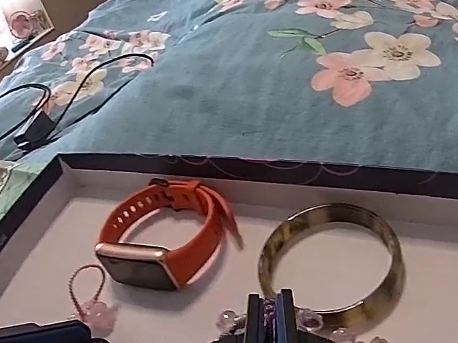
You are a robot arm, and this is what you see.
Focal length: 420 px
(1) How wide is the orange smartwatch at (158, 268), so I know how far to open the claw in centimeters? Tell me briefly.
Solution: My estimate is 6.8 cm.
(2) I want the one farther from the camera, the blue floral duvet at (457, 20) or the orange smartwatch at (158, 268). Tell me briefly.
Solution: The blue floral duvet, I'd say.
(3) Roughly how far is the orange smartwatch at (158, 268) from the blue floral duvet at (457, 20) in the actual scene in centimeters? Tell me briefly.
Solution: Approximately 50.4 cm.
